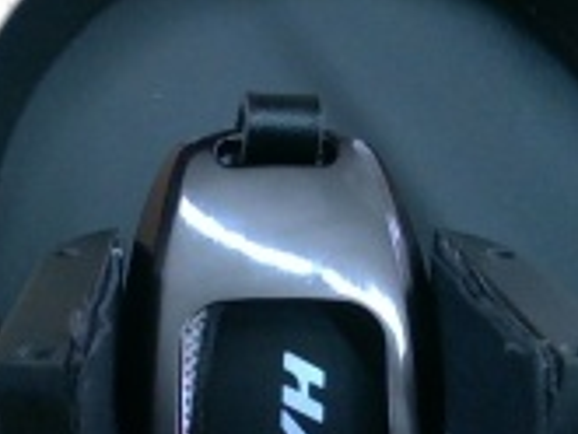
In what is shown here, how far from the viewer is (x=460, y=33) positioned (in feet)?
0.613

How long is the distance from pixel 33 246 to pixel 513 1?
0.125m

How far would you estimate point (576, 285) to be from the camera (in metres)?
0.175

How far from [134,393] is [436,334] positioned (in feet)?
0.120

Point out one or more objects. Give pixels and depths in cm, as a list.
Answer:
- black oval tray (50, 54): 17.1 cm

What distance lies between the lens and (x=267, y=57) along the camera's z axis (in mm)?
181

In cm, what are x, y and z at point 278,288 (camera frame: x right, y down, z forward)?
(-0.1, 0.8, 8.8)

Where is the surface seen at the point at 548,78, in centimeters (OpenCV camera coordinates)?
(6.0, -3.2, 18.6)

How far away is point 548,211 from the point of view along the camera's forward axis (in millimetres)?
179

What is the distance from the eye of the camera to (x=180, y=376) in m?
0.085

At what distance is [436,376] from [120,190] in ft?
0.328

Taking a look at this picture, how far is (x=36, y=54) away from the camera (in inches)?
6.50

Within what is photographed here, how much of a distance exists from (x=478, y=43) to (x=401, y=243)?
107 mm

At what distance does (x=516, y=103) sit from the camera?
7.25 inches

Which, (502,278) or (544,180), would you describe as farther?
(544,180)

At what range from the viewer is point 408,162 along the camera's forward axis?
17.8 centimetres

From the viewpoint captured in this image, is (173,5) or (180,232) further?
(173,5)
